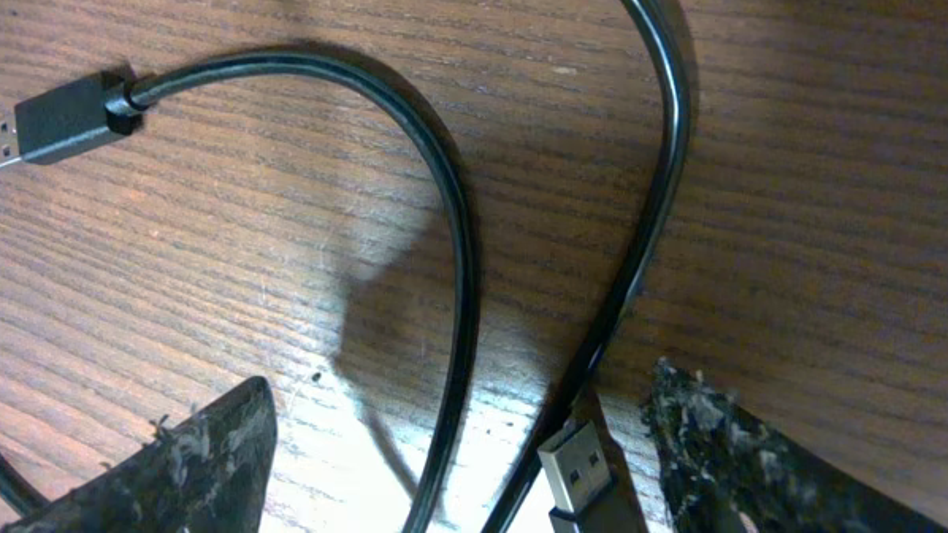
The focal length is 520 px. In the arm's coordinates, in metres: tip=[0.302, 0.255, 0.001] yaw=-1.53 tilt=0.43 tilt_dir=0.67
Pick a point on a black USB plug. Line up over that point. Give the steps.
Black USB plug: at (78, 118)
Going straight down, the gripper lands at: (471, 409)
Error right in the picture ≈ -0.088 m
Error up in the picture ≈ 0.061 m
Picture right, in the arm's axes = (cos(yaw), sin(yaw)) = (cos(-1.53), sin(-1.53)) = (0.041, -0.999)
Picture up, in the arm's axes = (-sin(yaw), cos(yaw)) = (0.999, 0.041)
Move = error right · picture right + error up · picture up = -0.088 · (0.041, -0.999) + 0.061 · (0.999, 0.041) = (0.057, 0.090) m
Target = tip + move = (0.302, 0.255) + (0.057, 0.090) = (0.359, 0.345) m
Distance to move = √(0.057² + 0.090²) = 0.107 m
Lined up before moving (within 0.02 m)? 0.107 ≥ 0.02, so no
